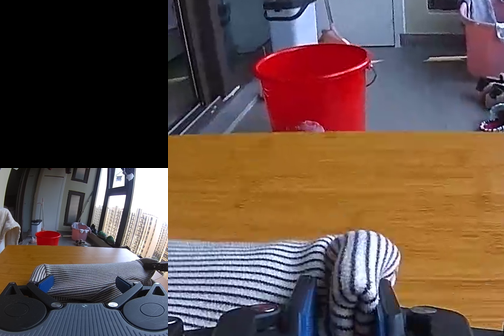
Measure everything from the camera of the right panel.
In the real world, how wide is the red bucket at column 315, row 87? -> 29.3 centimeters
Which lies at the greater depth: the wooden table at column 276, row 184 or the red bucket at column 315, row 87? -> the red bucket
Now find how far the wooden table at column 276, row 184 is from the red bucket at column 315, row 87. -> 86.4 centimeters
